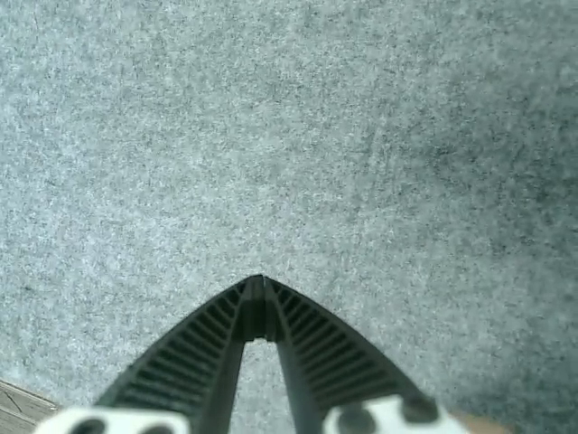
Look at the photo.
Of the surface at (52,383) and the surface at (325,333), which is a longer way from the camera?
surface at (52,383)
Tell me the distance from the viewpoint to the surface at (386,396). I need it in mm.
81
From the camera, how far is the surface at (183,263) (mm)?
276
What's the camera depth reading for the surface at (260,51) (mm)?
257
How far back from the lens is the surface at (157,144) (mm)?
274
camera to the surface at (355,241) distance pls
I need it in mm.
254
